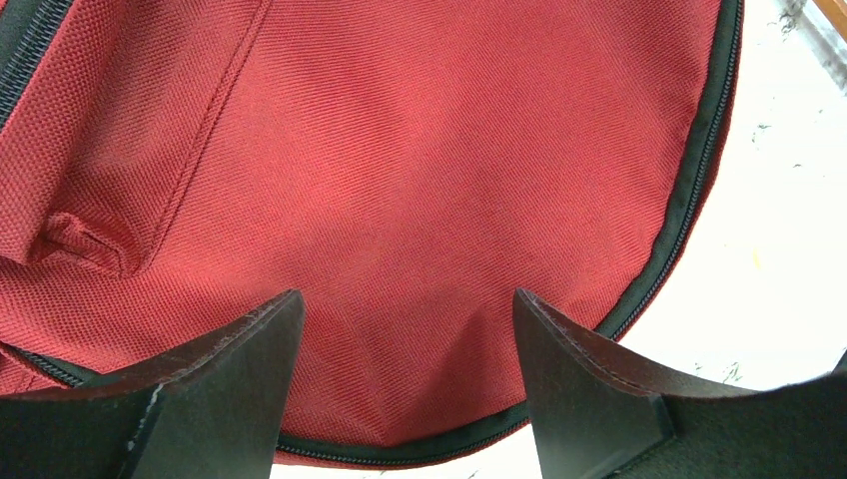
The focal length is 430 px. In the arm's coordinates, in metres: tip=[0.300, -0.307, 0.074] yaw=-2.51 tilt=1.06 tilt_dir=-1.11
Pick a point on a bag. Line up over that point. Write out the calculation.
Bag: pixel (404, 159)
Going straight down, the gripper lands at: (392, 301)
Error right in the picture ≈ 0.002 m
Error up in the picture ≈ 0.055 m
Picture right, in the arm's axes = (cos(yaw), sin(yaw)) = (cos(-2.51), sin(-2.51)) = (-0.807, -0.590)
Picture up, in the arm's axes = (-sin(yaw), cos(yaw)) = (0.590, -0.807)
Move = error right · picture right + error up · picture up = 0.002 · (-0.807, -0.590) + 0.055 · (0.590, -0.807) = (0.031, -0.046) m
Goal = tip + move = (0.300, -0.307) + (0.031, -0.046) = (0.331, -0.353) m
Length of the move = √(0.031² + (-0.046)²) = 0.055 m
Lined up before moving (within 0.02 m)? 0.055 ≥ 0.02, so no
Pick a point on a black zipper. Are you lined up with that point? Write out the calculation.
Black zipper: pixel (48, 24)
Going straight down, the gripper lands at: (392, 301)
Error right in the picture ≈ -0.101 m
Error up in the picture ≈ 0.067 m
Picture right, in the arm's axes = (cos(yaw), sin(yaw)) = (cos(-2.51), sin(-2.51)) = (-0.807, -0.590)
Picture up, in the arm's axes = (-sin(yaw), cos(yaw)) = (0.590, -0.807)
Move = error right · picture right + error up · picture up = -0.101 · (-0.807, -0.590) + 0.067 · (0.590, -0.807) = (0.121, 0.006) m
Goal = tip + move = (0.300, -0.307) + (0.121, 0.006) = (0.421, -0.301) m
Length of the move = √(0.121² + 0.006²) = 0.121 m
Lined up (within 0.02 m)? 0.121 ≥ 0.02, so no
